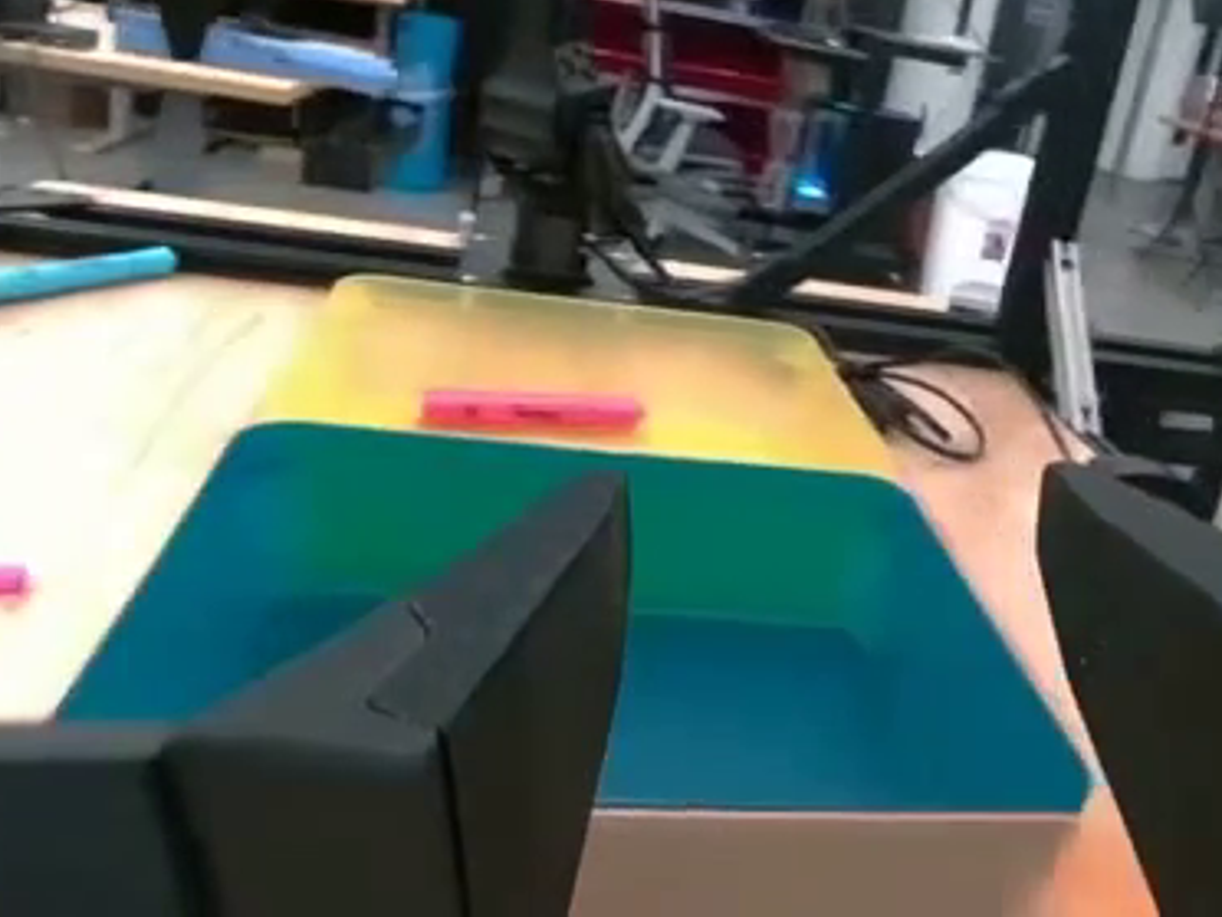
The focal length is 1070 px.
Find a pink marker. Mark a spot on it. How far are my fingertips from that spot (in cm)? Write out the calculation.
Where the fingertips would meet: pixel (846, 520), depth: about 11.0 cm
Pink marker: pixel (517, 405), depth: about 55.8 cm
Ahead = object depth - fingertip depth = 55.8 - 11.0 = 44.8 cm
Right of the fingertips: about -13.1 cm
Down from the fingertips: about 1.8 cm
Total distance = sqrt(ahead^2 + right^2 + down^2) = sqrt(44.8^2 + (-13.1)^2 + 1.8^2) = 46.7 cm
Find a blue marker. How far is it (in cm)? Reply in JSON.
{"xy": [27, 281], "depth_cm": 61.1}
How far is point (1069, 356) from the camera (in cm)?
76.3
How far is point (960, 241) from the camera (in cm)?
401.2
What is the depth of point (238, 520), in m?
0.361
